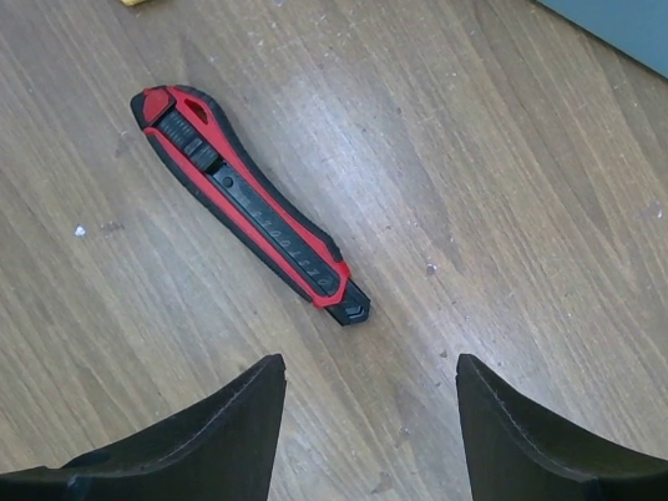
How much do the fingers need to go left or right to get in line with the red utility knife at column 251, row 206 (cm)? Close to 6.4 centimeters to the left.
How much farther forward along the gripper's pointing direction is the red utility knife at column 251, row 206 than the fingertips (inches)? Close to 4.6 inches.
